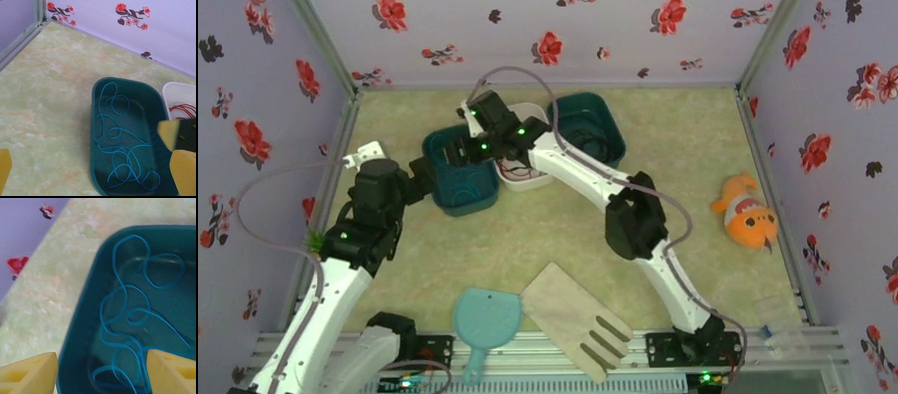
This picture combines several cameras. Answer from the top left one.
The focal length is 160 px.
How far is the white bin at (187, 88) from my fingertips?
Roughly 41.3 cm
